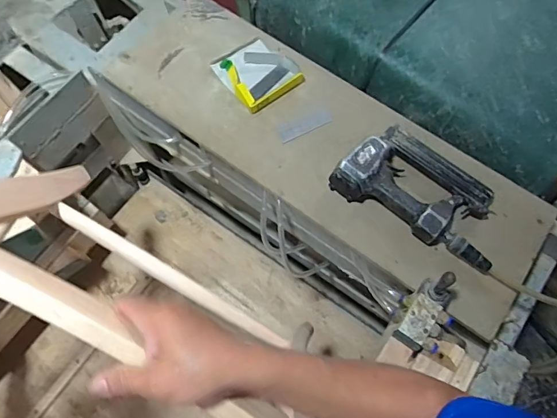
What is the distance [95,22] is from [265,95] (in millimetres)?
576

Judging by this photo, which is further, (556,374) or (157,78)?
(556,374)

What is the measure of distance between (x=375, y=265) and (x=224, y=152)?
12.85 inches

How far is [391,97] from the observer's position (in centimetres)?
100.2

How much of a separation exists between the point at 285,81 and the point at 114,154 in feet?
1.810

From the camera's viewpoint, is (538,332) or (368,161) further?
(538,332)

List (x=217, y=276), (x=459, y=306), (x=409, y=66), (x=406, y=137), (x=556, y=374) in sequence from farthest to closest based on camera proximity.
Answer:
1. (x=556, y=374)
2. (x=217, y=276)
3. (x=409, y=66)
4. (x=406, y=137)
5. (x=459, y=306)

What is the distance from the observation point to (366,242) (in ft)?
2.355

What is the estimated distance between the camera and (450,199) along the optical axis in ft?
2.338

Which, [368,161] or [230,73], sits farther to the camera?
[230,73]

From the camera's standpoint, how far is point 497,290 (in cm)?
67.6

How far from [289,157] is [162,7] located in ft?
1.698

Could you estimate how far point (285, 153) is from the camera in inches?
30.82

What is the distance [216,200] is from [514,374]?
2.600ft

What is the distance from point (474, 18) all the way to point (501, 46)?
9.1 centimetres

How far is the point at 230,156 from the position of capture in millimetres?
782

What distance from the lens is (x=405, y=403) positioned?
38.8 cm

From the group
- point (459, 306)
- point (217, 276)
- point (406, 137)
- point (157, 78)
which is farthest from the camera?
point (217, 276)

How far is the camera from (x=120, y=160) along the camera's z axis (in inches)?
45.84

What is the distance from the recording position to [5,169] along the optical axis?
76.3 cm

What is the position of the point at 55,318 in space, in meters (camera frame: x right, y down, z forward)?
(-0.194, 0.095, 0.392)

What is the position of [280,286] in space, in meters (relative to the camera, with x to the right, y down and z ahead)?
(0.005, 0.195, 1.107)

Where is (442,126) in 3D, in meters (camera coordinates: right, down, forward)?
(0.370, -0.187, 0.979)
